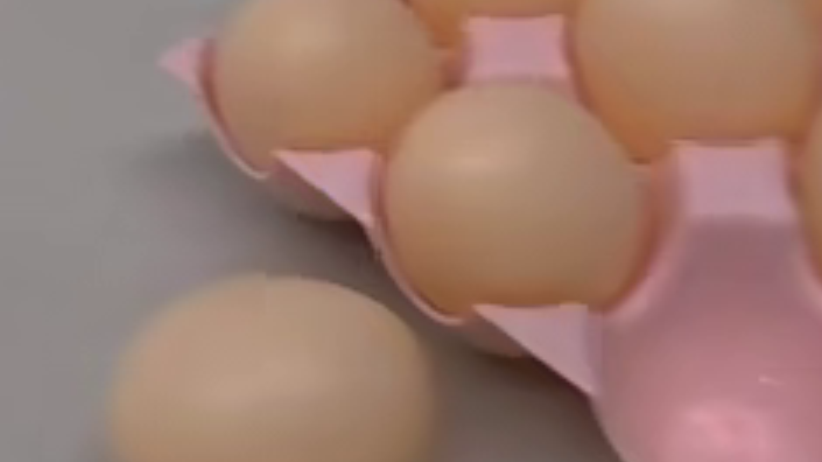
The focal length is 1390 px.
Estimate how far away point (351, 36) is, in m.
0.224
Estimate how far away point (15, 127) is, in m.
0.272
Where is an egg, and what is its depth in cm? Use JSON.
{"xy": [271, 397], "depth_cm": 18.6}
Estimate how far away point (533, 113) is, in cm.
20.8
